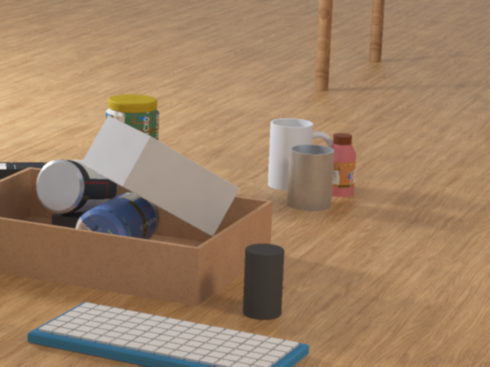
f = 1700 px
### Estimate the camera's range to the cylinder near (x=263, y=281). [meters] Roughly is fine.
2.1

### Can you estimate how far the can near (x=73, y=187) is from the point at (x=66, y=82) (meters)? Roughly is fine.
1.2

### Am I right that the bottle near (x=343, y=165) is closer to the camera than the can near (x=73, y=187), or not? (Y/N)
N

### Estimate depth: the keyboard near (x=161, y=340). [meters] Roughly is fine.
2.0

